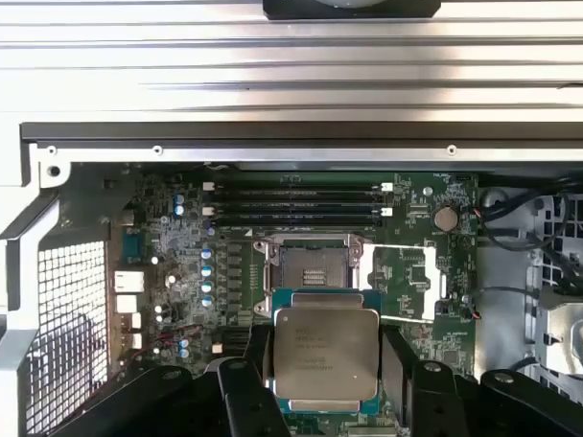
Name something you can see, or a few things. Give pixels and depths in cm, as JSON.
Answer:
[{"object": "cpu", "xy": [326, 351], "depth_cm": 15.4}]

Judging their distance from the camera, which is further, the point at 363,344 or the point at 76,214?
the point at 76,214

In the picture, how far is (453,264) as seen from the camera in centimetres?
32.7

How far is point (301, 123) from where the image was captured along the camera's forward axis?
0.575ft

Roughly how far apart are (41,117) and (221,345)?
0.694ft

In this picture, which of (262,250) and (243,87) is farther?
(262,250)

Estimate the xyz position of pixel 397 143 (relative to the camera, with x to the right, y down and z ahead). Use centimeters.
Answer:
(5.0, -3.5, 17.7)

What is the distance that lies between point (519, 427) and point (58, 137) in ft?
0.685

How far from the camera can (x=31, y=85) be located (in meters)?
0.175

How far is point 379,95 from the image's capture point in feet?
0.563

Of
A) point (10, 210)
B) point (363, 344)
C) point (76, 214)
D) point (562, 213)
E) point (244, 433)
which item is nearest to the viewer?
point (244, 433)

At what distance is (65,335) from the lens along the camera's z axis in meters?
0.242

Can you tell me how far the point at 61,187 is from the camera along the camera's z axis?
0.636 ft

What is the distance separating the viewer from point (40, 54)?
17.4 cm

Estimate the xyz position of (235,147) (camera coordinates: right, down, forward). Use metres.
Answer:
(-0.026, -0.033, 0.177)

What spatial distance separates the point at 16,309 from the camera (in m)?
0.195

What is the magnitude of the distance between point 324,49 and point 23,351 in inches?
8.11
